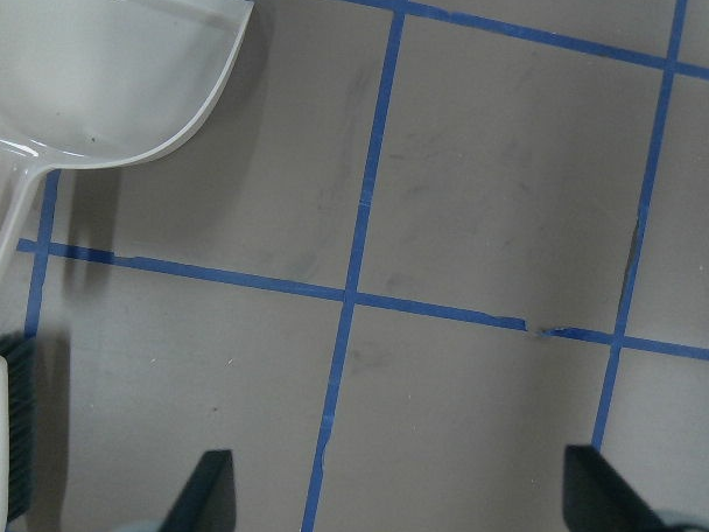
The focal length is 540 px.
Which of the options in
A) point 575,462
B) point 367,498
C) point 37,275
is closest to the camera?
point 575,462

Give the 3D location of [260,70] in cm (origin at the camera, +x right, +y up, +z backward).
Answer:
(-7.4, 15.4, -42.3)

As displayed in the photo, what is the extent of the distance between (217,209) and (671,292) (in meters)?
0.39

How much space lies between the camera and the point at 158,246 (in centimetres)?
42.9

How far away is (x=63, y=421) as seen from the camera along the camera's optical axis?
43.6 centimetres

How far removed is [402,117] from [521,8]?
0.432 feet

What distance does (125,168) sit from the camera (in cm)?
42.2

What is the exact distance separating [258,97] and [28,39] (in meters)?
0.18

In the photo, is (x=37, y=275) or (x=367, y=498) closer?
(x=37, y=275)

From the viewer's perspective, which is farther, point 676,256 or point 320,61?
point 676,256

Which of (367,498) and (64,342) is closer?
(64,342)

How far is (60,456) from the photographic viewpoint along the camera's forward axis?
0.44 m

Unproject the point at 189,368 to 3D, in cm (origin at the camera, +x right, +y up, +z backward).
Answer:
(-13.4, -8.3, -43.9)

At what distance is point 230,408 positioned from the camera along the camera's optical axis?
44.4 centimetres

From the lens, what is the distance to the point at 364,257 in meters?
0.44

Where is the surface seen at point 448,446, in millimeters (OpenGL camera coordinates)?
(80, -154, -460)

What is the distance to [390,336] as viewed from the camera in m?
0.45

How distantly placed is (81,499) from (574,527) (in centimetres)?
43.0

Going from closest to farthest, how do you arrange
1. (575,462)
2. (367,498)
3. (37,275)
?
(575,462) < (37,275) < (367,498)

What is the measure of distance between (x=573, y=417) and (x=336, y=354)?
0.21 metres

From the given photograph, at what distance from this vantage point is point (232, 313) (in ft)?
1.44

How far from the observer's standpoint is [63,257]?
0.42 metres

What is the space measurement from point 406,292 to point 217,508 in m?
0.33
